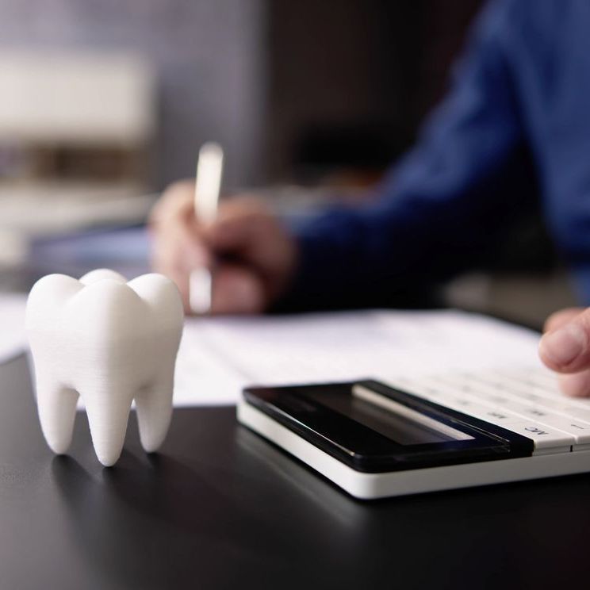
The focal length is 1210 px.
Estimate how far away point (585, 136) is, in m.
0.823
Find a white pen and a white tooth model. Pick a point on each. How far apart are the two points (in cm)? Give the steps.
White pen: at (206, 216), depth ~ 75.2 cm
White tooth model: at (104, 355), depth ~ 34.5 cm
Difference across the image ~ 6.6 cm
Depth difference = 75.2 - 34.5 = 40.7 cm
Distance = sqrt(difference across the image**2 + depth difference**2) = sqrt(6.6**2 + 40.7**2) = 41.2 cm
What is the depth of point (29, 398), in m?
0.452
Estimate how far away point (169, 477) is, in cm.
35.9
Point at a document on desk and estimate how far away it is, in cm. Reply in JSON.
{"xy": [339, 348], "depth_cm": 57.1}
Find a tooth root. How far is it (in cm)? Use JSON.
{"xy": [56, 413], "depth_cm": 36.4}
